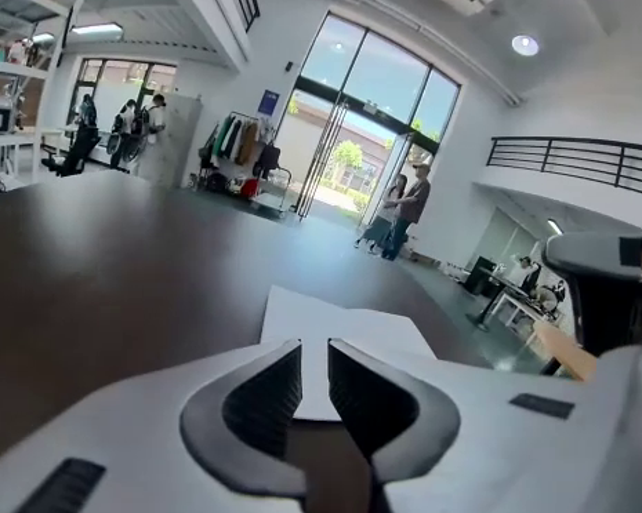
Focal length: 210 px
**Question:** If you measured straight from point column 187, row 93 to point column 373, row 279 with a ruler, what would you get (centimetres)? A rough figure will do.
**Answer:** Approximately 434 cm

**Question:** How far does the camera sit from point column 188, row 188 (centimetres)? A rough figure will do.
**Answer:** Approximately 308 cm

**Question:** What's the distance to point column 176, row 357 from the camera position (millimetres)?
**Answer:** Approximately 194 mm

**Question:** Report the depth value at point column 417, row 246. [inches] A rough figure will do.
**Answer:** Approximately 172 in

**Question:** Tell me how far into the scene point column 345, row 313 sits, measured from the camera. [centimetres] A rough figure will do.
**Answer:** Approximately 39 cm

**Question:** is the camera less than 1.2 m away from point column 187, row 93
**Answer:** No

